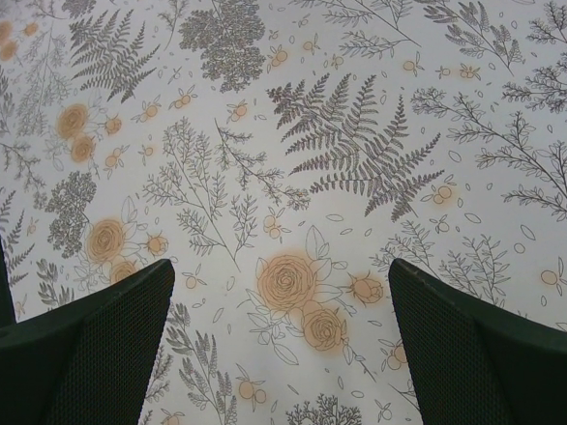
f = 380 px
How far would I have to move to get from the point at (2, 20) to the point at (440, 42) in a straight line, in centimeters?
53.4 cm
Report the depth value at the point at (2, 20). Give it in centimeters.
48.9 cm
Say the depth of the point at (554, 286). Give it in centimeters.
21.9 cm
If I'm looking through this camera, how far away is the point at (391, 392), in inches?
9.0 in
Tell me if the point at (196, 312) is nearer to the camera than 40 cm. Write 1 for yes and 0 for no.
1
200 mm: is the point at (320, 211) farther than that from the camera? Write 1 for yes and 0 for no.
1
